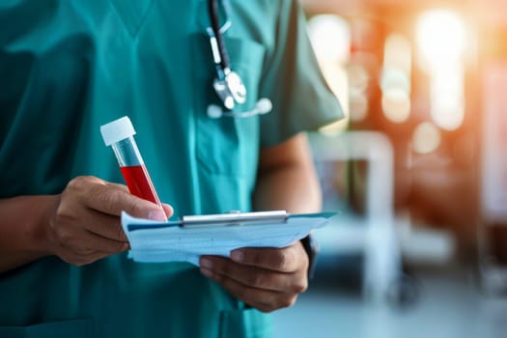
width of the stethoscope chest piece at (230, 89) in scene: 4 centimetres
larger_object the white tube cap or the metal clipboard clip: The metal clipboard clip
farther from camera (the clipboard at (214, 234) vs the stethoscope chest piece at (230, 89)): The stethoscope chest piece
